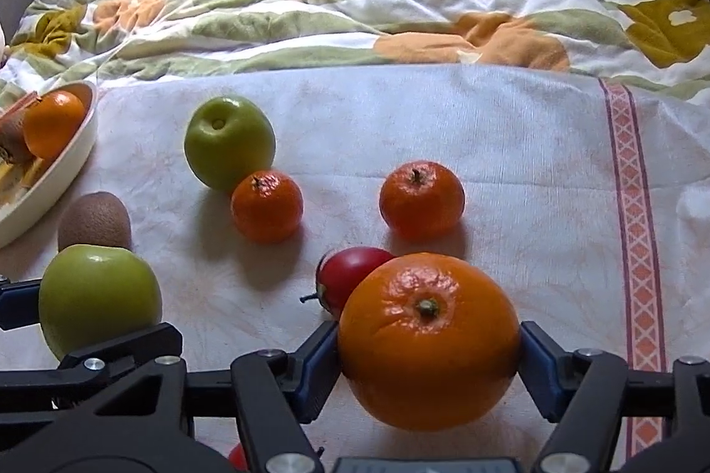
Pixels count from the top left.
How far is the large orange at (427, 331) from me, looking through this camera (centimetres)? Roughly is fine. It's about 12 centimetres away.
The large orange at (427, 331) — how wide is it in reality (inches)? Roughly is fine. 2 inches or so.
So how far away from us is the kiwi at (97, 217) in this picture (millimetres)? Roughly 217 millimetres.
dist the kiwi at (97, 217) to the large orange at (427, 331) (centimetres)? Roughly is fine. They're about 21 centimetres apart.
